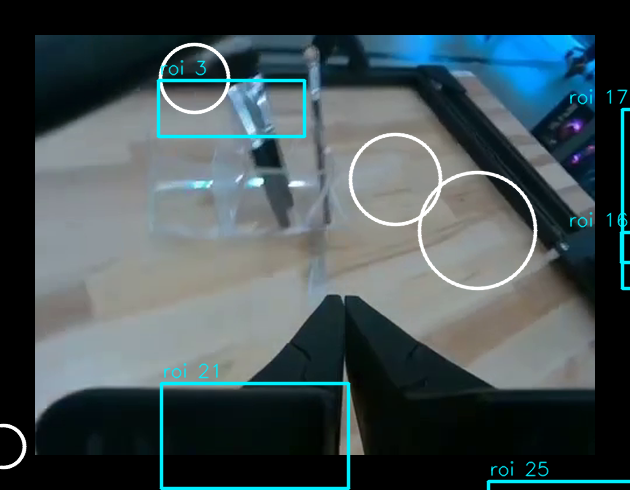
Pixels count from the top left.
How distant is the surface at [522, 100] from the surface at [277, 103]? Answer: About 116.6 in apart.
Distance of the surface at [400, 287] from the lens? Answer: Estimated at 13.4 in.
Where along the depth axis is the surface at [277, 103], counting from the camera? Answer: Approximately 16.8 in.
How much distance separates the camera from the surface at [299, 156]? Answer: It's 15.3 in away.
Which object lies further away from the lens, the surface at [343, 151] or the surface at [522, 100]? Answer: Farther: the surface at [522, 100]
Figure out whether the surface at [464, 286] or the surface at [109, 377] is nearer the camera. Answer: Looks like the surface at [109, 377].
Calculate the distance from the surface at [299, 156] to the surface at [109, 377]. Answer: Looks like 10.3 in.
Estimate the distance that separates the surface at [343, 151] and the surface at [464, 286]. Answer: approx 7.5 in
